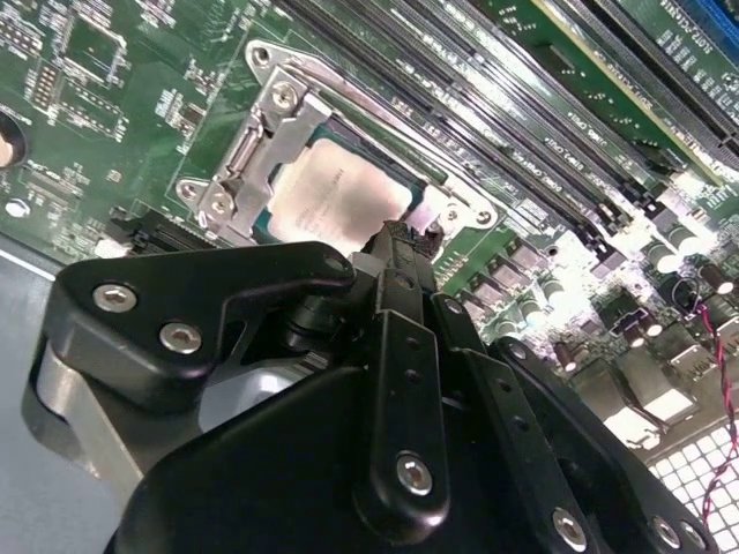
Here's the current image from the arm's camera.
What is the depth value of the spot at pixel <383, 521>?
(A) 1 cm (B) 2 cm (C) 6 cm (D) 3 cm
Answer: C
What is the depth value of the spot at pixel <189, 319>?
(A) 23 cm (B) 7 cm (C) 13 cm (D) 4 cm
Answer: B
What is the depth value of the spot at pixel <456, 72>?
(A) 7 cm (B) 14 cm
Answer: B
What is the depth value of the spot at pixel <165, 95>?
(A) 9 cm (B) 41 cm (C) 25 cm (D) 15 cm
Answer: D
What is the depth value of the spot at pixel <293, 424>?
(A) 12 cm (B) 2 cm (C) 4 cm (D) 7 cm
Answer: D
